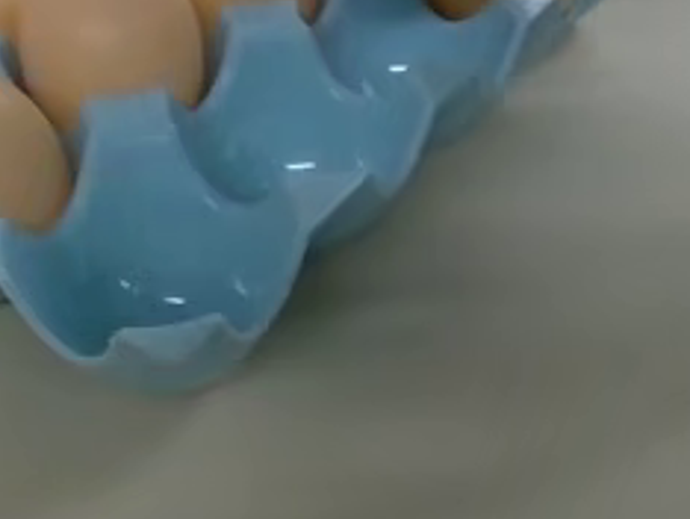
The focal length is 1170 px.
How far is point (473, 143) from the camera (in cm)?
27.7
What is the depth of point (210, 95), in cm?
23.9
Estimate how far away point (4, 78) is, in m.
0.238
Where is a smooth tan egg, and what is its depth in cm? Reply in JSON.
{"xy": [107, 19], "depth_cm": 23.7}
